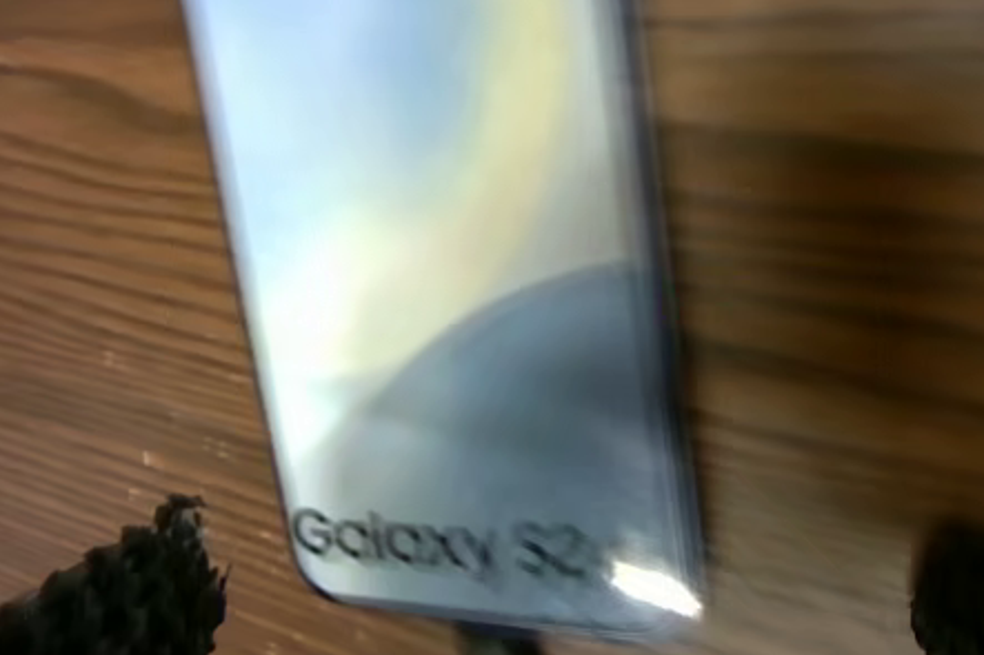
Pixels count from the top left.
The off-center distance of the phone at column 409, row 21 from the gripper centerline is 2.6 centimeters to the left.
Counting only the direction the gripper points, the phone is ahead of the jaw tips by 4.1 centimeters.
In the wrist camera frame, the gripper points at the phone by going up.
